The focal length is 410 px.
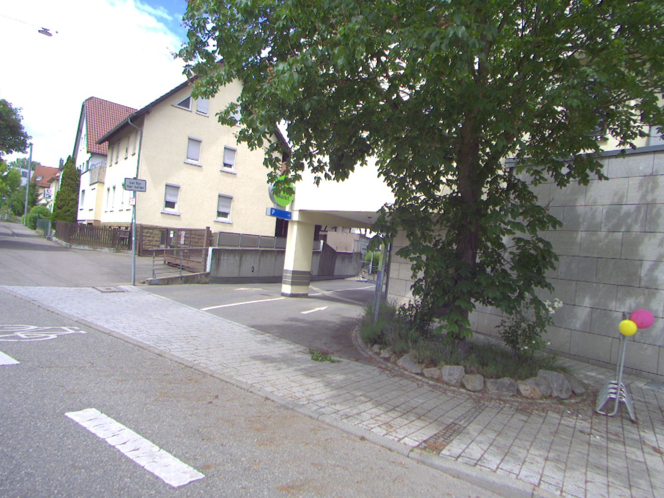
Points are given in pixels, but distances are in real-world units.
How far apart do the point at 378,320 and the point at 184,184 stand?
2039cm

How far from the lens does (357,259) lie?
110 feet

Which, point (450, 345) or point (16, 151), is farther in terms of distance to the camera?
point (16, 151)

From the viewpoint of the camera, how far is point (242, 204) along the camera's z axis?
1069 inches

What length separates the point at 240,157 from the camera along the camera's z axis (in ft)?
88.2

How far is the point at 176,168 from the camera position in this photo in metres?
24.4

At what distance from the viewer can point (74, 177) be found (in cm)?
3611

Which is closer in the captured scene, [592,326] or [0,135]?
[592,326]

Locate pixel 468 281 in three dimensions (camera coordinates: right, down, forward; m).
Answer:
(1.97, 0.46, 5.88)

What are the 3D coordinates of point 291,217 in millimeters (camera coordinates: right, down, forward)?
(-1396, -1050, 14124)

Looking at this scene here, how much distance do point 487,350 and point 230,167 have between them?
22930mm

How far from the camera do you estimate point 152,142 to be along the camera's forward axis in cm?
2351

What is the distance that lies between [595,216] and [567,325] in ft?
7.42

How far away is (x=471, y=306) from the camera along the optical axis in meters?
6.03

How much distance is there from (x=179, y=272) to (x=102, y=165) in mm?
19481

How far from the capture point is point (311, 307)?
39.2 ft

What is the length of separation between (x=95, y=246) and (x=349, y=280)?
16.3 m

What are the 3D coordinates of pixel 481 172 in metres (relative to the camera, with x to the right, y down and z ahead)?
(2.02, -1.00, 5.58)

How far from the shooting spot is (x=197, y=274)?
46.3ft

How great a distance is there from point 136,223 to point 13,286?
1448 centimetres

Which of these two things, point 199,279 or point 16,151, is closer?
point 199,279

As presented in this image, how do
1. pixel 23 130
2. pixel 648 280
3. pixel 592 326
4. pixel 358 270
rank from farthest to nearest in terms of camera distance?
pixel 358 270 → pixel 23 130 → pixel 592 326 → pixel 648 280

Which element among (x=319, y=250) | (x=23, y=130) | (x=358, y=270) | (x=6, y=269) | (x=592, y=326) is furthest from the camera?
(x=358, y=270)
